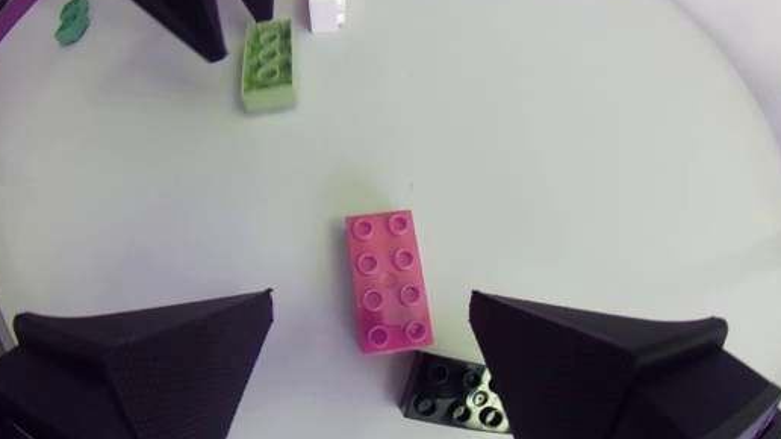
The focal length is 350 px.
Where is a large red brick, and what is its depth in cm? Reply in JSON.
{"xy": [389, 279], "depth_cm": 14.9}
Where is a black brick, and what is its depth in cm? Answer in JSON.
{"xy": [456, 392], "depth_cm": 13.1}
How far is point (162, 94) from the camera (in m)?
0.200
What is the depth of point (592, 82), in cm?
22.4
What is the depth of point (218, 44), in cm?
13.4
